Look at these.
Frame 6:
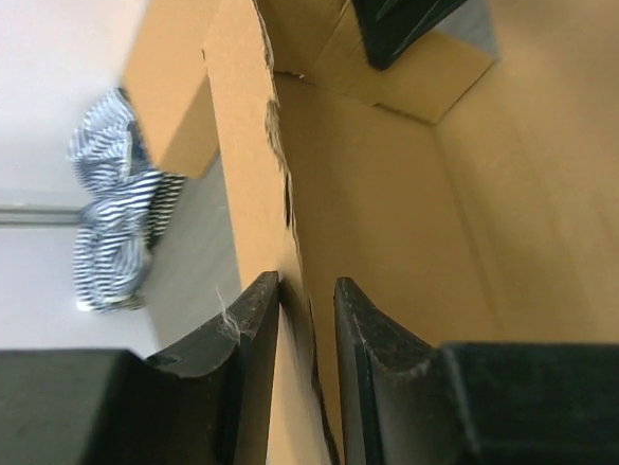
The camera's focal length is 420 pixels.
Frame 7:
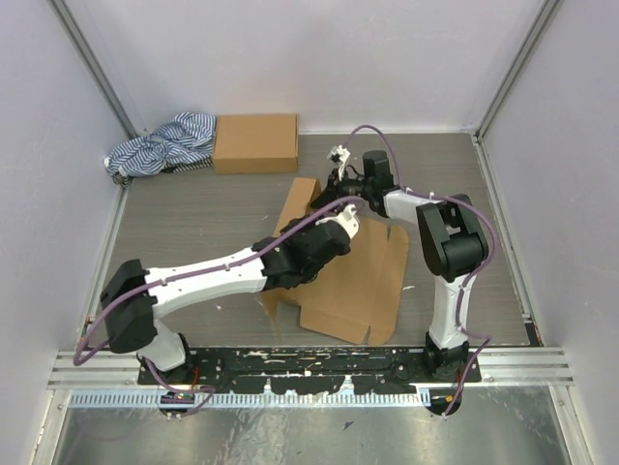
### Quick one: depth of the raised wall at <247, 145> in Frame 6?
It's 179 mm away.

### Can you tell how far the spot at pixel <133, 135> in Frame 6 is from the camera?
Approximately 550 mm.

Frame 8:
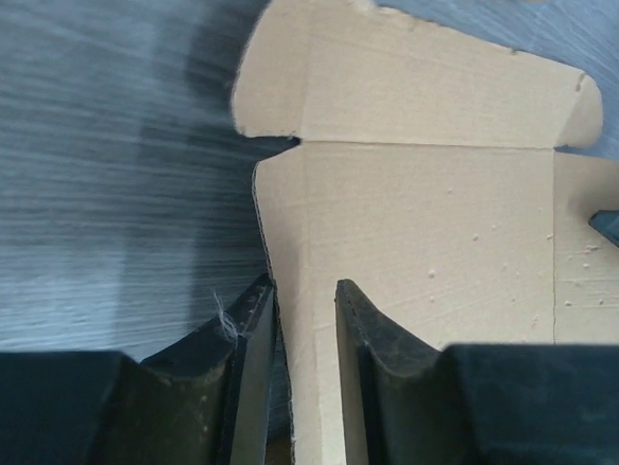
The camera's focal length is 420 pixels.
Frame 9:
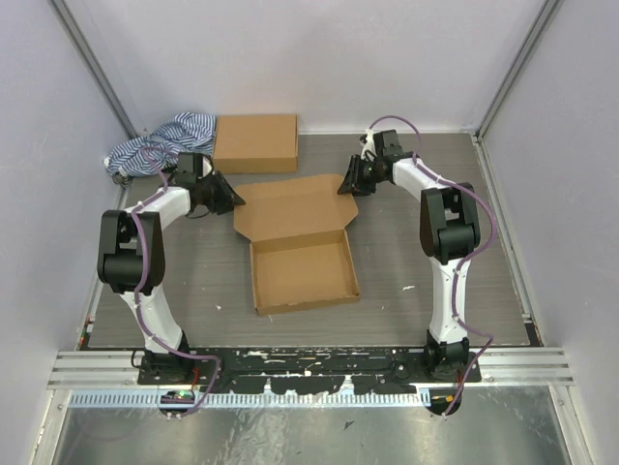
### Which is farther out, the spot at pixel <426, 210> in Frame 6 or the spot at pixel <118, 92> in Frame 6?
Probably the spot at pixel <118, 92> in Frame 6.

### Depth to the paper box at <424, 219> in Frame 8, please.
About 234 mm from the camera.

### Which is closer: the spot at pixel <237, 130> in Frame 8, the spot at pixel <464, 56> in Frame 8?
The closer one is the spot at pixel <237, 130> in Frame 8.

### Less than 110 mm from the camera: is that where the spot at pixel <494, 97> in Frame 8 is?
no

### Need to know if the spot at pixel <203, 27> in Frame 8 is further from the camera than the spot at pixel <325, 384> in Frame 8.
no

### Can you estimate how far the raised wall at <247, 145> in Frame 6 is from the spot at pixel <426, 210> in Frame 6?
That's roughly 144 mm.

